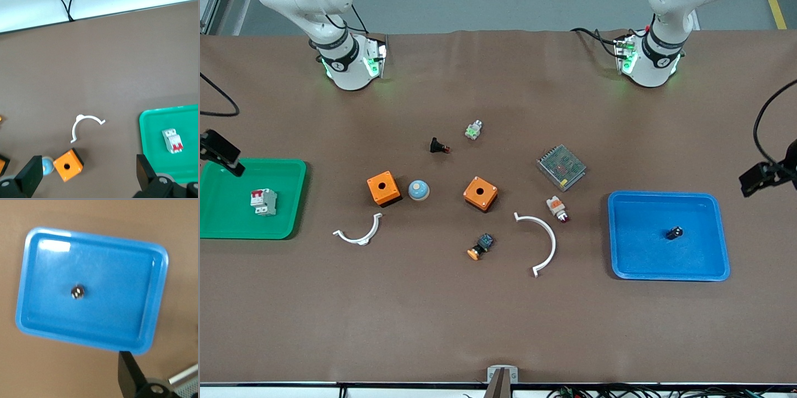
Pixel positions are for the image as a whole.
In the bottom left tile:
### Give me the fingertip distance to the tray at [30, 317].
Close to 43.3 cm.

